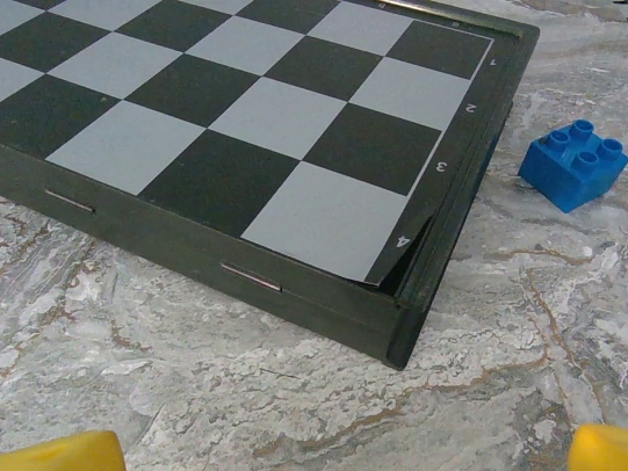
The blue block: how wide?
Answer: 4.0 cm.
